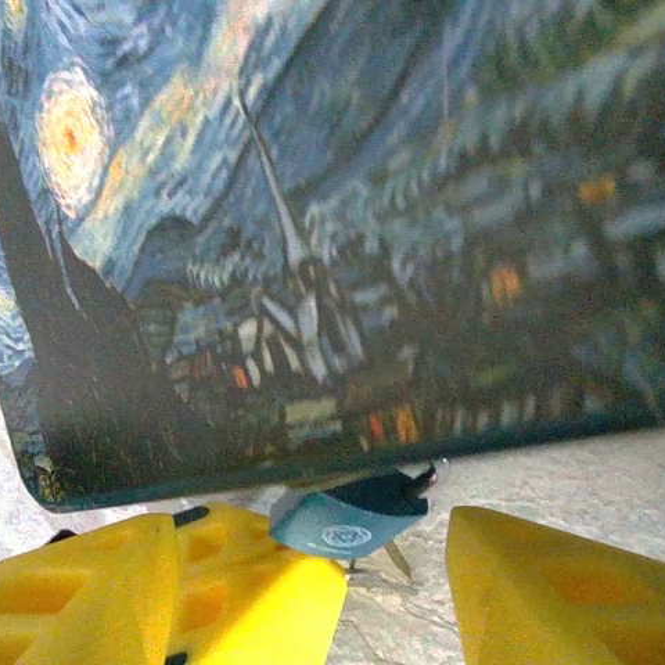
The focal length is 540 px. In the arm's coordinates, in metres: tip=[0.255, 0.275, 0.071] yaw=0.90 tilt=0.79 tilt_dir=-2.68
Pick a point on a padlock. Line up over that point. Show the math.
Padlock: pixel (347, 513)
Going straight down, the gripper lands at: (374, 502)
Error right in the picture ≈ -0.005 m
Error up in the picture ≈ -0.002 m
Picture right, in the arm's axes = (cos(yaw), sin(yaw)) = (cos(0.90), sin(0.90)) = (0.622, 0.783)
Picture up, in the arm's axes = (-sin(yaw), cos(yaw)) = (-0.783, 0.622)
Move = error right × picture right + error up × picture up = -0.005 × (0.622, 0.783) + (-0.002) × (-0.783, 0.622) = (-0.002, -0.005) m
Target = tip + move = (0.255, 0.275) + (-0.002, -0.005) = (0.253, 0.270) m
Distance to move = √((-0.002)² + (-0.005)²) = 0.005 m
Lined up to begin with (within 0.02 m)? 0.005 < 0.02, so yes
